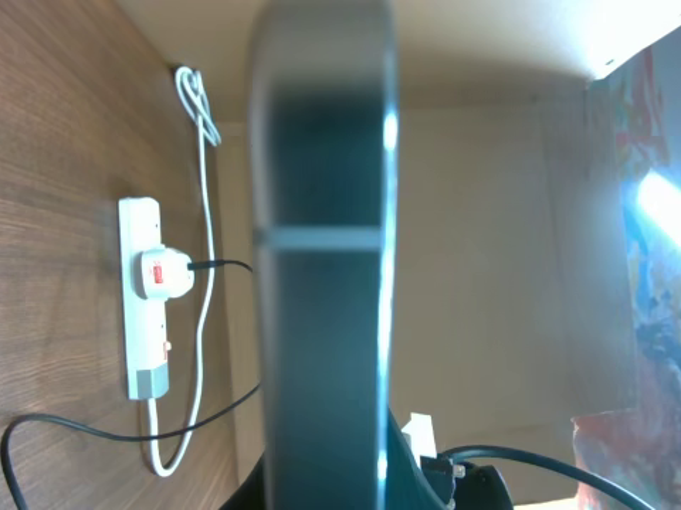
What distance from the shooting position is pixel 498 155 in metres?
0.904

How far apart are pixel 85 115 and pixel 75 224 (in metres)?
0.104

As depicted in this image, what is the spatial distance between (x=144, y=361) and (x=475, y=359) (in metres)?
0.654

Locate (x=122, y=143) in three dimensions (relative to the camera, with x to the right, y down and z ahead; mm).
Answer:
(-228, -116, 480)

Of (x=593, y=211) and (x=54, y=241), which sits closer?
(x=54, y=241)

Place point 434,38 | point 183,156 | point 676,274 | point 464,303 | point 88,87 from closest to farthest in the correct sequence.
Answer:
point 88,87
point 434,38
point 183,156
point 464,303
point 676,274

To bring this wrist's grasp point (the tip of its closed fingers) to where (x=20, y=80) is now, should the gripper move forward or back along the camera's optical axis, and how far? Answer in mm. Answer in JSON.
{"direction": "forward", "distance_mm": 228}

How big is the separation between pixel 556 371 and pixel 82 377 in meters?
0.859

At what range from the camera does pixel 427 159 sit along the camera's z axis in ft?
2.929

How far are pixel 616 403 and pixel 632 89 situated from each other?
2520 millimetres

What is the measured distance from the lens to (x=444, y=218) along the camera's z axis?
2.942ft

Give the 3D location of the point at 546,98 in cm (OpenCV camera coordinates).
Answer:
(41.2, -31.3, 91.0)

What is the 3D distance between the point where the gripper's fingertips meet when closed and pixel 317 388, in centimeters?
4.7

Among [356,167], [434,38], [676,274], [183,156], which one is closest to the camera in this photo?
[356,167]

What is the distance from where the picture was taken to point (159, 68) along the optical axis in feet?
1.978

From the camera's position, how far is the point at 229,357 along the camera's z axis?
0.859 meters

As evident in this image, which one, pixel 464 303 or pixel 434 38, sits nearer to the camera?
pixel 434 38

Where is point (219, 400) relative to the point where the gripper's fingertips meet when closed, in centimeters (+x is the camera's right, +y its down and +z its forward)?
(-20.4, 21.0, 67.6)

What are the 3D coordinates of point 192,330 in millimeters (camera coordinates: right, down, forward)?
(-212, 109, 659)

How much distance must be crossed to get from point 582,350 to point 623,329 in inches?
3.92

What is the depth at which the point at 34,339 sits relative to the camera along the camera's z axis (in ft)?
1.040

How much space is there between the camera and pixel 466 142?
2.948ft

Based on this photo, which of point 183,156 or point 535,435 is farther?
point 535,435

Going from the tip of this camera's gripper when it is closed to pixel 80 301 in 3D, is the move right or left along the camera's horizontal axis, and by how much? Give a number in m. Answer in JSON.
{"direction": "left", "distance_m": 0.213}

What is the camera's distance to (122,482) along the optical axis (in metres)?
0.423

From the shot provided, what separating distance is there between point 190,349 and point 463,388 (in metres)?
0.536

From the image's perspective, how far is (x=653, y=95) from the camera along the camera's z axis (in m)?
2.757
